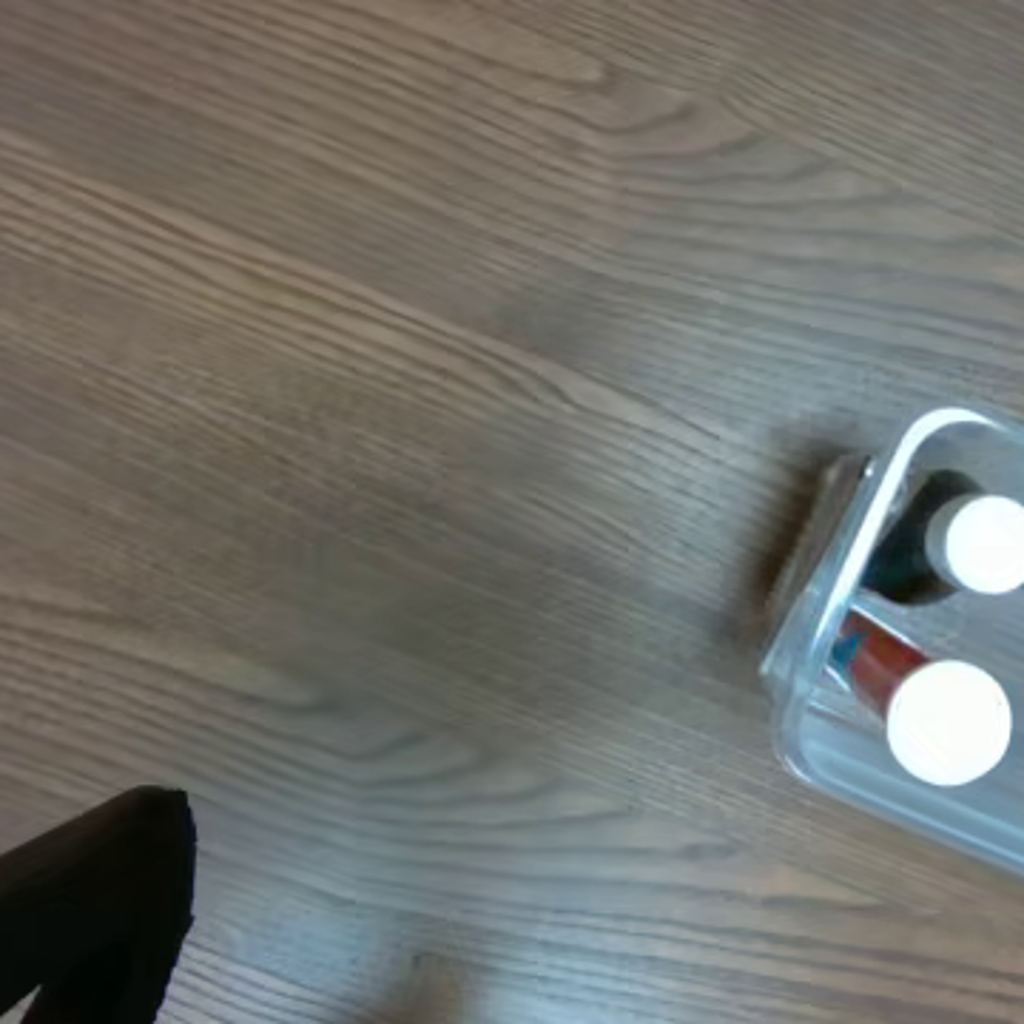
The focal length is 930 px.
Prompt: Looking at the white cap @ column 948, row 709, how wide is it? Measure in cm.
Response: 3.4 cm.

